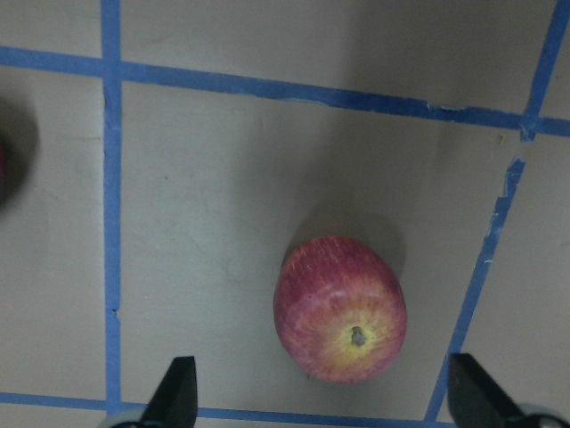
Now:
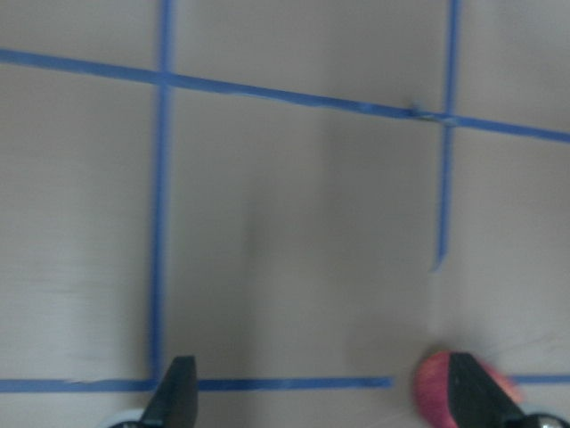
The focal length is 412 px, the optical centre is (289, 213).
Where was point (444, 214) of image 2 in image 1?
out of view
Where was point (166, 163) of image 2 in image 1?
out of view
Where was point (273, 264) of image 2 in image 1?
out of view
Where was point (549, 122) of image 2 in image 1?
out of view
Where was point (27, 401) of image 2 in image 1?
[212, 104]
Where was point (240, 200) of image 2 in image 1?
out of view
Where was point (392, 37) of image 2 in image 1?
out of view
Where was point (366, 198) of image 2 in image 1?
out of view
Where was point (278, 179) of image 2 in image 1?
out of view
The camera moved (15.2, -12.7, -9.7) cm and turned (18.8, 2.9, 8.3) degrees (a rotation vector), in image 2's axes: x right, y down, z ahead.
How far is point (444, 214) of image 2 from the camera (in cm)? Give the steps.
Match in image 1: out of view, so can't triangulate
Estimated depth ≈ 36.2 cm
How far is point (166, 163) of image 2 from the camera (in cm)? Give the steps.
Match in image 1: out of view, so can't triangulate
Estimated depth ≈ 33.0 cm
